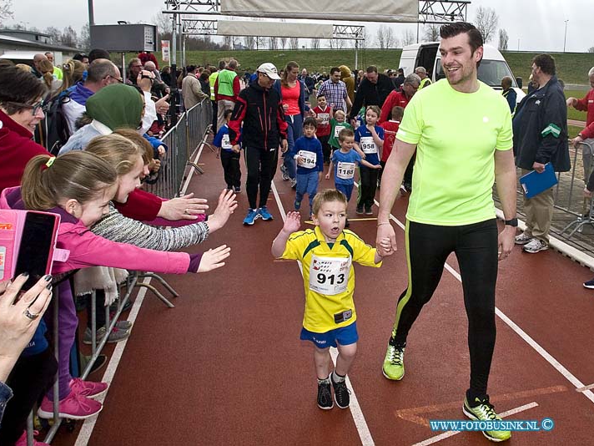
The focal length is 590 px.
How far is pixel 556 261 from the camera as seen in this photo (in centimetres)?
715

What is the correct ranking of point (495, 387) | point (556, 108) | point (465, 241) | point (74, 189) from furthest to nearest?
point (556, 108), point (495, 387), point (465, 241), point (74, 189)

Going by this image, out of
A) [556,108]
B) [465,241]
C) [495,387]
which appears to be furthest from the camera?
[556,108]

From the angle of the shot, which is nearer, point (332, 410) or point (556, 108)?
point (332, 410)

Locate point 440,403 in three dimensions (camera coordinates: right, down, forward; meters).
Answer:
(0.98, 1.24, 4.05)

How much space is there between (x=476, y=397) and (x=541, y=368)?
44.4 inches

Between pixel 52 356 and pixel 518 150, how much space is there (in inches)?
254

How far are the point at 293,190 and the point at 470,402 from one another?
24.9ft

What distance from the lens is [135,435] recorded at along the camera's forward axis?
12.0ft

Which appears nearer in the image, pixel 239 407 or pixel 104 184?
pixel 104 184

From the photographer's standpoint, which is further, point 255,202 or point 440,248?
point 255,202

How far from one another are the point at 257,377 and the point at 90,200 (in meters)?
2.13

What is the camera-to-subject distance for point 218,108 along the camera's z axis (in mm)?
15661

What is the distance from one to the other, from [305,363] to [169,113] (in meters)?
10.6

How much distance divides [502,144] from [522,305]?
9.08 ft

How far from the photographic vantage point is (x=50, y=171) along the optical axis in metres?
2.76

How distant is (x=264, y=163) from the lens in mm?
8515

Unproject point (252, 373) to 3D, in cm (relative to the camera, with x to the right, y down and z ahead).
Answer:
(-34, 113, 444)

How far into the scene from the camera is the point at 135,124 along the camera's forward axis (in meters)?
5.31

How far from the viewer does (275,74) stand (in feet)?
26.8

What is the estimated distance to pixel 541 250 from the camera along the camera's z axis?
295 inches

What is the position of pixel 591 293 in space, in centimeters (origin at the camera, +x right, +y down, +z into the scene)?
(306, 73, 615)

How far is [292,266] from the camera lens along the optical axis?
22.7 ft
